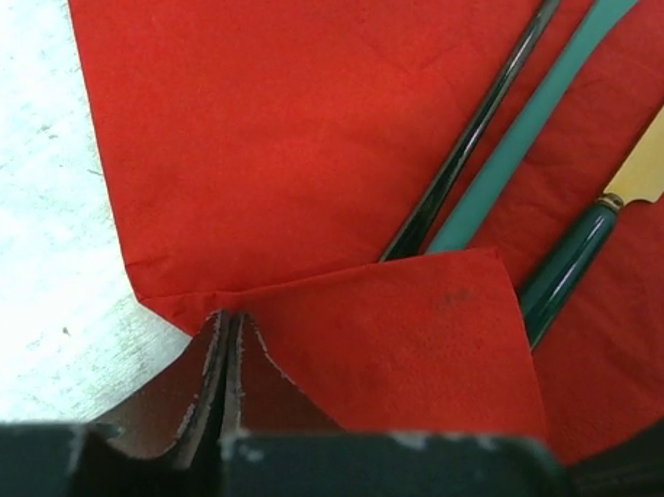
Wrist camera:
If a scanner moves across this frame right to left, which of the dark green handle at (x=545, y=291) or the slim dark handle at (x=408, y=244) gets scanned earlier? the dark green handle
If the slim dark handle at (x=408, y=244) were mistakenly moved to exactly where the dark green handle at (x=545, y=291) is, would it shift to the right or left? right
